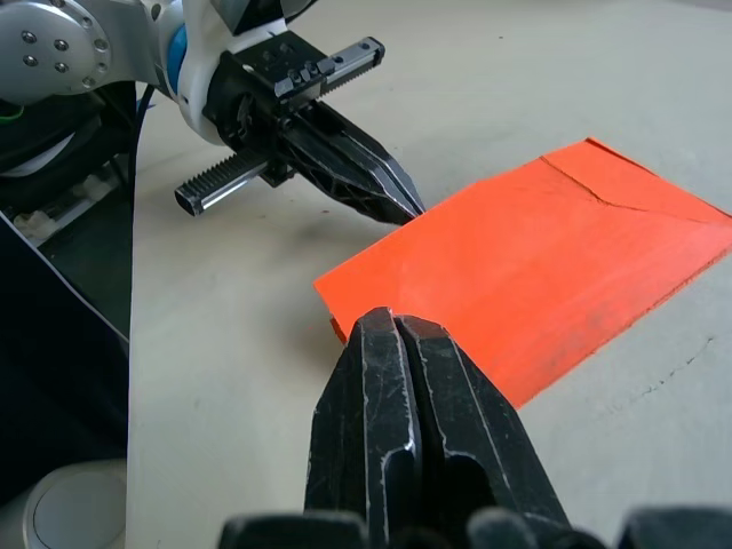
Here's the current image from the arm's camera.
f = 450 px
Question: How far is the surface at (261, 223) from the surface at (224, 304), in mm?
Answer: 52 mm.

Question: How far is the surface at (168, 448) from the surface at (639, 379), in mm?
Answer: 166 mm.

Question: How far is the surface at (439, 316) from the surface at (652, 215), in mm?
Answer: 87 mm.

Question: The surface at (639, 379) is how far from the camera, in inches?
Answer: 5.5 in.

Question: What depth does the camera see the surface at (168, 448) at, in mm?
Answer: 165 mm.

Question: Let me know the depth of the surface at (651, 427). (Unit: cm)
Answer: 13.3 cm.

